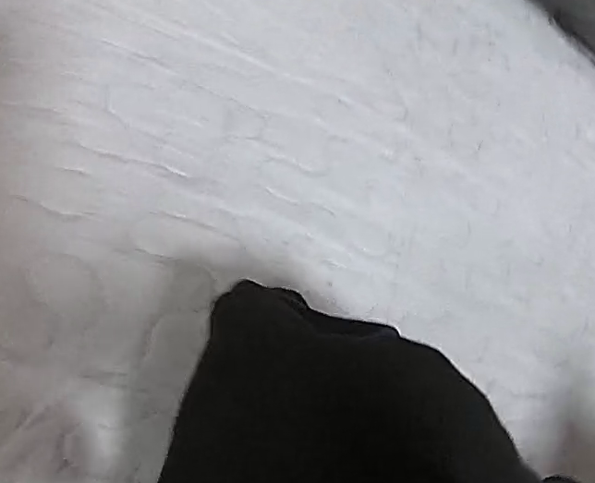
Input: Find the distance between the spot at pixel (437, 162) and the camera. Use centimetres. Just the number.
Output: 23.4
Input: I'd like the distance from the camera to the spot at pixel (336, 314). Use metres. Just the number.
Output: 0.183
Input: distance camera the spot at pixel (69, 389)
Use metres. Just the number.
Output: 0.134
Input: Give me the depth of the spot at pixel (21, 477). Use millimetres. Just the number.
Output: 120
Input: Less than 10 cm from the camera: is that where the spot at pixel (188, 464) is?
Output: Nope
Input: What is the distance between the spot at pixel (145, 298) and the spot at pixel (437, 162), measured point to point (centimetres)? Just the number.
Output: 13.8
